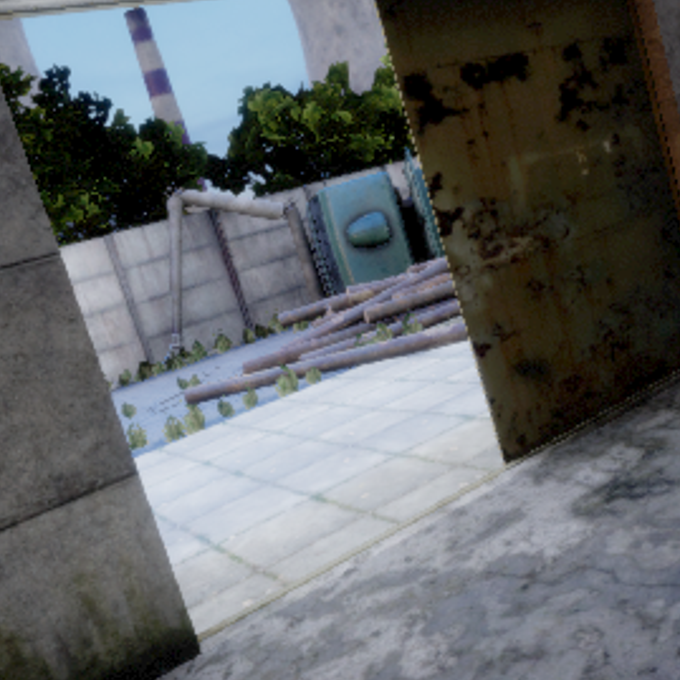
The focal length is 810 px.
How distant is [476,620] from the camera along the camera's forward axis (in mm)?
4338

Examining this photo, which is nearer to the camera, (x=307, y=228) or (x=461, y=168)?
(x=461, y=168)

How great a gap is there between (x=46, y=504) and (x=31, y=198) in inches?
66.3

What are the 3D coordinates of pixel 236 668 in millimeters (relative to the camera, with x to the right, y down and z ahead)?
(-563, 1865, 4706)

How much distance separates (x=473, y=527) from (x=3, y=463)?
2.96 metres

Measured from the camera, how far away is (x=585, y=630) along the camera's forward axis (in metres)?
3.90

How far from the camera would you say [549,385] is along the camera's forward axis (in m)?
6.70

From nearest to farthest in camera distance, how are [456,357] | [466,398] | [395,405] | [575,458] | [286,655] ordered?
1. [286,655]
2. [575,458]
3. [466,398]
4. [395,405]
5. [456,357]

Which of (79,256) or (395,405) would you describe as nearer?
(395,405)

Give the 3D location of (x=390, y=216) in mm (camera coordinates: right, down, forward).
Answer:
(1355, -3119, 20198)

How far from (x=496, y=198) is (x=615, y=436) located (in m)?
2.15

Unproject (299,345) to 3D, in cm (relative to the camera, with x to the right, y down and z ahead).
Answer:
(-71, 9, 1596)

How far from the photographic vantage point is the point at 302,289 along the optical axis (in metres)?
24.0

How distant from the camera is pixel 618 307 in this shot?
23.3ft

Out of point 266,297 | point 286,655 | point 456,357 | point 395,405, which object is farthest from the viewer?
point 266,297

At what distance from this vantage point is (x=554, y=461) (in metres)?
6.25

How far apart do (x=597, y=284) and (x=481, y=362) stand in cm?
149

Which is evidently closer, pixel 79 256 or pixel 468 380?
pixel 468 380

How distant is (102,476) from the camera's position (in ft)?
15.7

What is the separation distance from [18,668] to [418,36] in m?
4.96

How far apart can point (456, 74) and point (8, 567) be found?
181 inches

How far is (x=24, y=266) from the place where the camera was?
4.61 meters

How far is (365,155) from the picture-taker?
2718 centimetres
